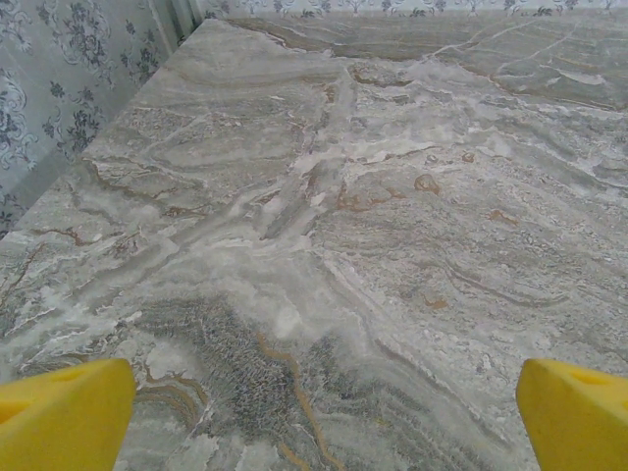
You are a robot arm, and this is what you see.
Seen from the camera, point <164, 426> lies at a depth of 15cm.
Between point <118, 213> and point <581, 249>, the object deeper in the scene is point <118, 213>.
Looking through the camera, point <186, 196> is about 23cm away.
